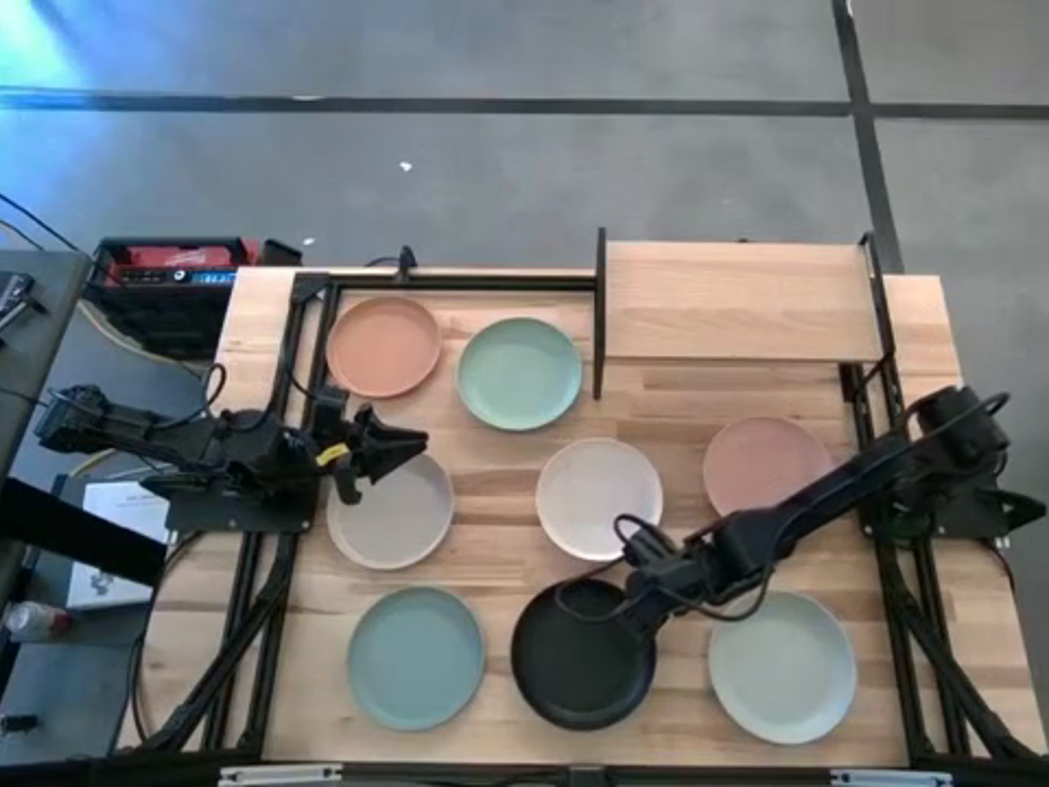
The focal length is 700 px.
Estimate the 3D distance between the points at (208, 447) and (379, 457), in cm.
20.7
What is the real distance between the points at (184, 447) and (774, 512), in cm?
70.1
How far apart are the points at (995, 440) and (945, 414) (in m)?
0.049
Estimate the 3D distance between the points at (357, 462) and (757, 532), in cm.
46.6
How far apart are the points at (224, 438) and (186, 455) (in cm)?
10.9
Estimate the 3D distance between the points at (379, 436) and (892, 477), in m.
0.599
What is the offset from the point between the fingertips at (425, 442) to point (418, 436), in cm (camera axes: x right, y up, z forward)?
-1.0, 0.8, 0.8
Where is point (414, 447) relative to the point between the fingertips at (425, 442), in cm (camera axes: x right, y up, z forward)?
-0.9, -0.4, -2.0
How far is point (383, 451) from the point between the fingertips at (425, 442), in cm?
5.6
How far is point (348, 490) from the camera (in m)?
0.794
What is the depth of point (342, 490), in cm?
79.3
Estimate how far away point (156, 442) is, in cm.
85.4
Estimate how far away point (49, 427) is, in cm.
89.9
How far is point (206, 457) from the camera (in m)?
0.843
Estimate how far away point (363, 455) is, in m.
0.829
